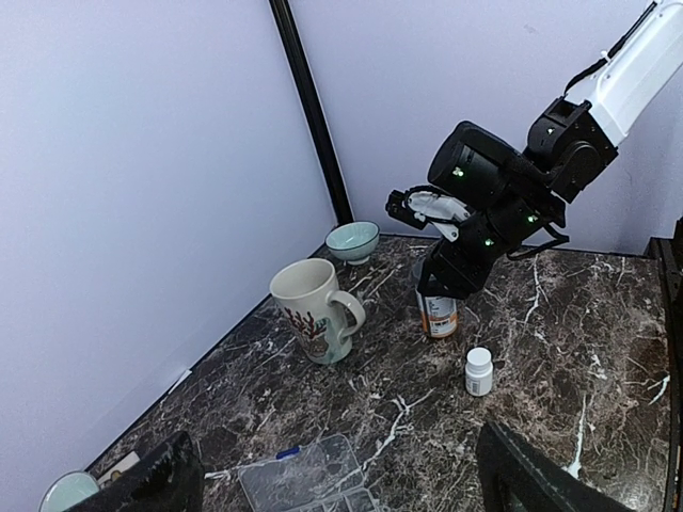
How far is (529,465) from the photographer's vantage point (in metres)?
0.066

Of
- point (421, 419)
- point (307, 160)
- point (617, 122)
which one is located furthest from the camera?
point (307, 160)

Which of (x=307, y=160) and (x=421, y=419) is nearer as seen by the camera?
(x=421, y=419)

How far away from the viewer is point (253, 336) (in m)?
0.637

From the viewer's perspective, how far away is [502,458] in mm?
78

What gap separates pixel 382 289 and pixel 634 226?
0.515 m

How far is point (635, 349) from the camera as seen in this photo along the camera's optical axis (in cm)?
36.1

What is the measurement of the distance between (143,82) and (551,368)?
2.445 feet

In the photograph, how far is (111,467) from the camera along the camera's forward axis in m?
0.425

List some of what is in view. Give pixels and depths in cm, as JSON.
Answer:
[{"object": "orange pill bottle", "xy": [438, 316], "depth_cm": 48.0}]

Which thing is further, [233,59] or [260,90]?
[260,90]

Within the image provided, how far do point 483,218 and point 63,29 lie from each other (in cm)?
64.2

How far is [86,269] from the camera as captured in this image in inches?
18.58

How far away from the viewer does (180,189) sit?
593mm

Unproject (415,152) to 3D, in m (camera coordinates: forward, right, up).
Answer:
(0.744, 0.176, 0.225)

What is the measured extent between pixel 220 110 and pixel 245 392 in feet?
1.653

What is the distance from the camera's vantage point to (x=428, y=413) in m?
0.410

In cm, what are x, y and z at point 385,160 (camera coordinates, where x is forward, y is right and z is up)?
(80.2, 11.9, 22.0)
